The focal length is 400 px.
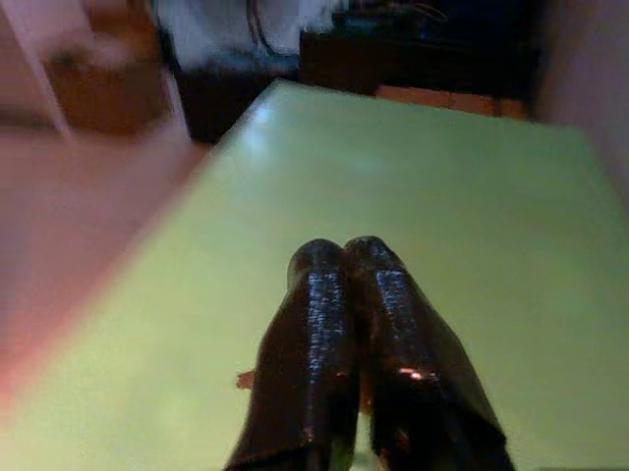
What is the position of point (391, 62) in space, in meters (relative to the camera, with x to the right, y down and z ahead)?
(0.174, -0.386, 0.887)

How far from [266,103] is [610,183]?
0.453 m

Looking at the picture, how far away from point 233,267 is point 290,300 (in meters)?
0.280

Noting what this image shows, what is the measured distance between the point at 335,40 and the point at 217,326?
31.00 inches

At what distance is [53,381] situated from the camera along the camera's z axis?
0.267m

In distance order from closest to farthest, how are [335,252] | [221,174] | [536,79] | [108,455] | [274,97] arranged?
[335,252]
[108,455]
[221,174]
[274,97]
[536,79]

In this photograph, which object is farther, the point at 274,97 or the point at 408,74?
the point at 408,74

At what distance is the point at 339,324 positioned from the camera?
64 mm

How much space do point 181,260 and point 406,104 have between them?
451 mm

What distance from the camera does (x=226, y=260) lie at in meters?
0.350

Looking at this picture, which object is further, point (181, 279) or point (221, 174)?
point (221, 174)

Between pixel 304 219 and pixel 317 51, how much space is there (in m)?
0.663

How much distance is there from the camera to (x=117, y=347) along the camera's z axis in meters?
0.285

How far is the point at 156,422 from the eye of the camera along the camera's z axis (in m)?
0.246

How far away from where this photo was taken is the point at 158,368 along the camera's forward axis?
10.75 inches

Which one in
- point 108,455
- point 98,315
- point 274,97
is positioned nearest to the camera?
point 108,455

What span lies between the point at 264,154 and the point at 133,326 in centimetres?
25.9

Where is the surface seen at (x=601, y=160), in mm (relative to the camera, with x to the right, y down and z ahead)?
(359, -92, 492)

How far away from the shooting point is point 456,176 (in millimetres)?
458

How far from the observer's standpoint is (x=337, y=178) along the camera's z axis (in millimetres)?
449

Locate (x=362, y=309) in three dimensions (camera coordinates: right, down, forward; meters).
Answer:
(0.008, 0.013, 0.070)

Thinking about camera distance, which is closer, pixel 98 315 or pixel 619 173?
pixel 98 315

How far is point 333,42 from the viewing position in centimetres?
89.4
